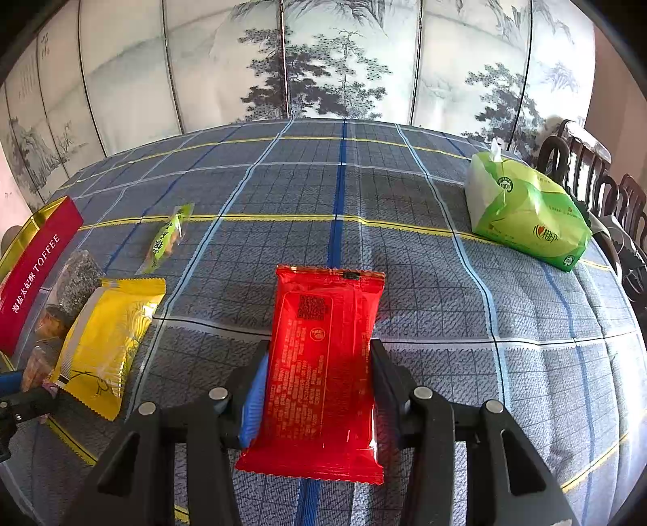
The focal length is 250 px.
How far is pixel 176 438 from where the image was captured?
0.06 metres

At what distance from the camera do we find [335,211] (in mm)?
205

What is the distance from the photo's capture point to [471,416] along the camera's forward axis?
6.4 centimetres

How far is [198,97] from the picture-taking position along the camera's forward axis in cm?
71.3

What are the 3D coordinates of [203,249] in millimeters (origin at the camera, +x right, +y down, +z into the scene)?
(-90, -23, 178)

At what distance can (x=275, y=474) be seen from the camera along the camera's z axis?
0.07 metres

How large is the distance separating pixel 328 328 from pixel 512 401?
0.380ft

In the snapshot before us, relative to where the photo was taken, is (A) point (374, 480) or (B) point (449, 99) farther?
(B) point (449, 99)

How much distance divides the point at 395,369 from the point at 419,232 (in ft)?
0.44

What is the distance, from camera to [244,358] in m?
0.12

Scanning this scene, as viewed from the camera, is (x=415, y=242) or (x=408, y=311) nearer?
(x=408, y=311)

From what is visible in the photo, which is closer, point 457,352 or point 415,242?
point 457,352

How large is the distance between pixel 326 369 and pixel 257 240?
116 mm

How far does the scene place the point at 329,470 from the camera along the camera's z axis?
0.07 metres

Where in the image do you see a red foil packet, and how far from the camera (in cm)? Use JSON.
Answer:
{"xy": [323, 356], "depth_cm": 10.5}

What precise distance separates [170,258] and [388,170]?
244 millimetres

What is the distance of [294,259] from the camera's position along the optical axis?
6.65 inches

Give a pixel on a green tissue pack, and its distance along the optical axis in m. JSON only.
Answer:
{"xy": [525, 214], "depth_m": 0.151}

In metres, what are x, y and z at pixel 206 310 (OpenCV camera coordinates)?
(-0.070, 0.019, 0.143)
